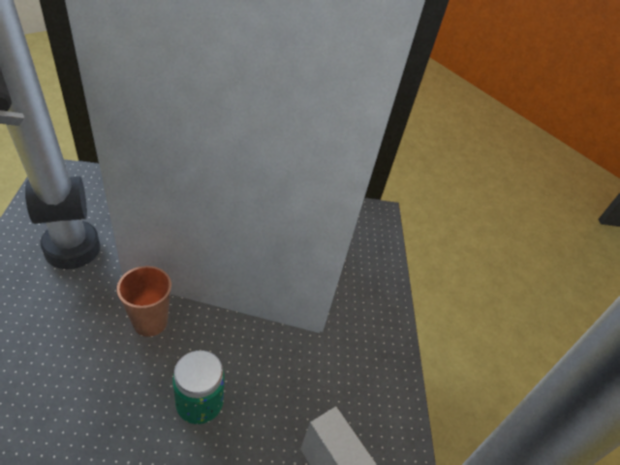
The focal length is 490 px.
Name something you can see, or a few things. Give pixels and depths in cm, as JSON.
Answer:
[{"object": "cup", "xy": [144, 293], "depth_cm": 77.5}, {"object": "jar", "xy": [199, 387], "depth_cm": 62.8}]

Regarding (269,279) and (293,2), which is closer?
(293,2)

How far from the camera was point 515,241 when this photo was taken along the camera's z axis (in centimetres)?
243.6

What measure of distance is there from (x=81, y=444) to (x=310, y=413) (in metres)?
0.311

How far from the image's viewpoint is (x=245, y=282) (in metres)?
0.765

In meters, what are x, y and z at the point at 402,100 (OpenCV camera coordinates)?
(0.204, -0.291, 1.089)

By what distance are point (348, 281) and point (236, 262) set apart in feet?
0.826

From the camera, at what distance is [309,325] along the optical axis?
32.01 inches

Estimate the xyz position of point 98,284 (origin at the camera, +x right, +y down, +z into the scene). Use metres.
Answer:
(-0.353, 0.086, 0.823)

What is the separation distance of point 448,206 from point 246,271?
197.8cm

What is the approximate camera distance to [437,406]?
1.777m

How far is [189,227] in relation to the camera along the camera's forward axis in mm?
701

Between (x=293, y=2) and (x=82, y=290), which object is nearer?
(x=293, y=2)

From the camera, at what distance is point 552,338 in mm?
2062

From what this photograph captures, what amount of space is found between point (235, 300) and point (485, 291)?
165.5cm

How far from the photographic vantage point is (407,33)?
0.451 metres

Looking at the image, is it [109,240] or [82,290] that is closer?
[82,290]

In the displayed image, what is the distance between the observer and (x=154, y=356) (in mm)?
750
